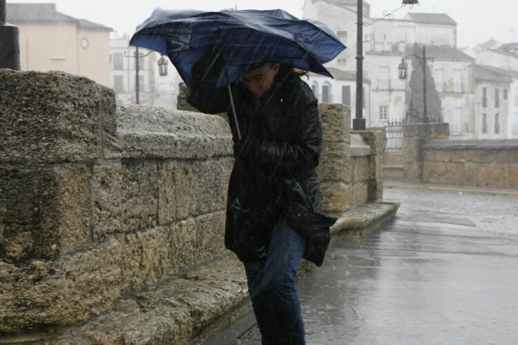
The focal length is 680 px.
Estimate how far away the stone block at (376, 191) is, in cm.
1016.4
